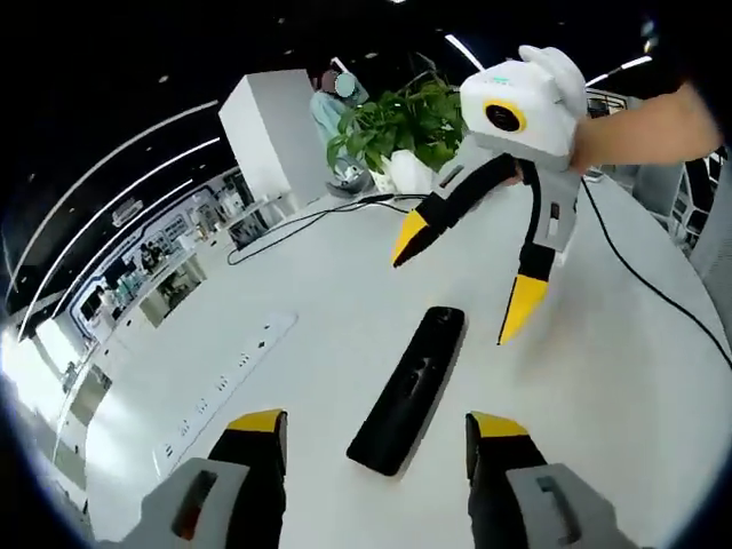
Tell me: the spot at (447, 124) or the spot at (343, 364), which is nearer the camera?
Answer: the spot at (343, 364)
Kindly provide the distance between the spot at (495, 349) and the spot at (447, 124). Roughly is fine. Say it as you would aloud.
Answer: four hundred thirty-four millimetres
Work out which of the spot at (256, 360) and the spot at (539, 191) is closer to the camera.
Answer: the spot at (539, 191)
